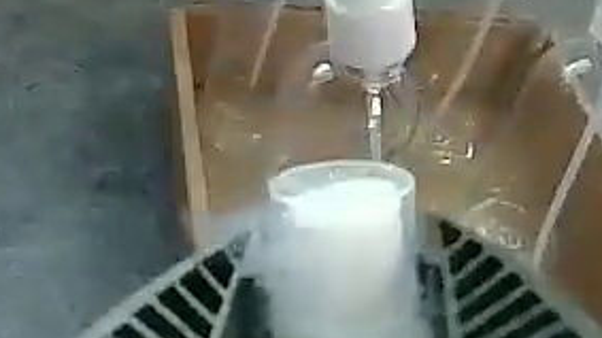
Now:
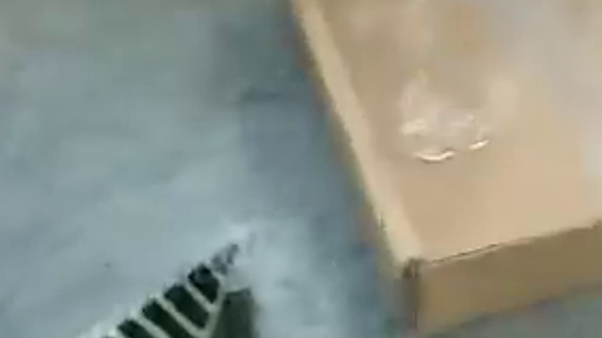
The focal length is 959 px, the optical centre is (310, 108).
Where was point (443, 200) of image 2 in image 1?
out of view
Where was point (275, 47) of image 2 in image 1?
[140, 141]
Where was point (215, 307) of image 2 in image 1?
on the gripper
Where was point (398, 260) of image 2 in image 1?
out of view
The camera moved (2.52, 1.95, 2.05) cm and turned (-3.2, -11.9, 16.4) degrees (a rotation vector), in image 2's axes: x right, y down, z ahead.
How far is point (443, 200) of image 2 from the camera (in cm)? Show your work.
Match in image 1: out of view, so can't triangulate
Depth by eye ≈ 28.0 cm
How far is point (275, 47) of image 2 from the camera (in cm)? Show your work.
Match in image 1: (140, 141)
Lens distortion: small
Without the rotation = (140, 141) rotated by (3.2, 11.9, -16.4) degrees = (347, 106)
Disparity in x = 347 - 275 = 72 px
Pixels from centre = 347 - 310 = 37 px
Depth = (focal length × move right - pixels from centre × move ahead) / disparity = (959 × 2.52 - 37 × 2.05) / 72 = (2416.68 - 75.85) / 72 = 2340.83 / 72 = 32.5 cm
